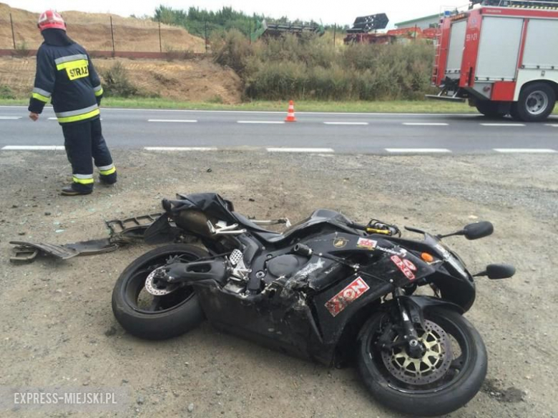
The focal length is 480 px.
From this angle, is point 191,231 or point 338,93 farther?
point 338,93

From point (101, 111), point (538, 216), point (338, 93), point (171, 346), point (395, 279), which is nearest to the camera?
point (395, 279)

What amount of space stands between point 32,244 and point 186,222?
1744mm

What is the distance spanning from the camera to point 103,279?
13.0 feet

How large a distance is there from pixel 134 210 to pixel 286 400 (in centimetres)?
344

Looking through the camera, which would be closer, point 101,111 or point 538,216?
point 538,216

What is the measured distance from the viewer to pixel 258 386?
2.83 metres

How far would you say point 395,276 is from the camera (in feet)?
8.65

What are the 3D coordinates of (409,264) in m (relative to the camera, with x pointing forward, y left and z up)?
(2.64, -0.72, -0.30)

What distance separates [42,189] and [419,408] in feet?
17.7

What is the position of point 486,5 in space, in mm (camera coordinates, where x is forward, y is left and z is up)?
(14672, -6311, 6213)

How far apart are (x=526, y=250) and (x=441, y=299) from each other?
2370mm

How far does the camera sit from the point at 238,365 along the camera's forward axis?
119 inches

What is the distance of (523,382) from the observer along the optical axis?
2.90 meters

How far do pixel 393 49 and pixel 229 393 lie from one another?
2543cm

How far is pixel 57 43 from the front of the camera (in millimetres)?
5629

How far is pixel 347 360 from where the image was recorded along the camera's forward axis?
9.62 feet

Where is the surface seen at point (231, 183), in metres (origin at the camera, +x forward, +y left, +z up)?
(6.66, 0.66, 0.36)

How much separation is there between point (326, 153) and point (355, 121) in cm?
536

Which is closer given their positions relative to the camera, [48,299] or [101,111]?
[48,299]

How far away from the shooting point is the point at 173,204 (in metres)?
3.44

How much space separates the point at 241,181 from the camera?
677cm

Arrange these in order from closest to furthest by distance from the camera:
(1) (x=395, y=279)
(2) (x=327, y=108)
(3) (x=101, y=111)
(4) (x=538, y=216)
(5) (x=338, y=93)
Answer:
(1) (x=395, y=279) < (4) (x=538, y=216) < (3) (x=101, y=111) < (2) (x=327, y=108) < (5) (x=338, y=93)
